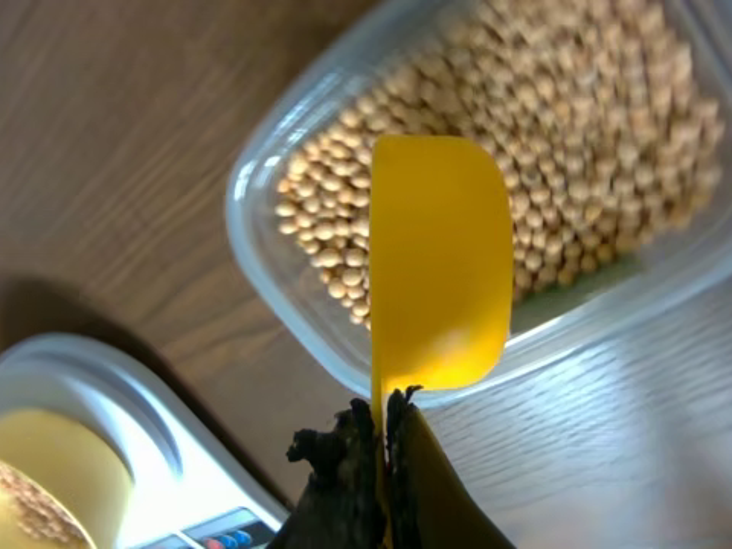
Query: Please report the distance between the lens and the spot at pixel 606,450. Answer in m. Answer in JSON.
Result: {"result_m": 0.259}
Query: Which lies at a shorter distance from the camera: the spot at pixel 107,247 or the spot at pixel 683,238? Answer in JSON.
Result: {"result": "spot at pixel 683,238"}
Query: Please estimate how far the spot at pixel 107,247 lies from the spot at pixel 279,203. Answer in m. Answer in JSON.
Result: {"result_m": 0.152}
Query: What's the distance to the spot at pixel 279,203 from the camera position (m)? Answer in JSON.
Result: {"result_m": 0.182}
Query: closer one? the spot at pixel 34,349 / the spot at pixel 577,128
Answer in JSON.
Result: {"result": "spot at pixel 577,128"}
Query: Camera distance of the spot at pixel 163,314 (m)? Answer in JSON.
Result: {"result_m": 0.292}
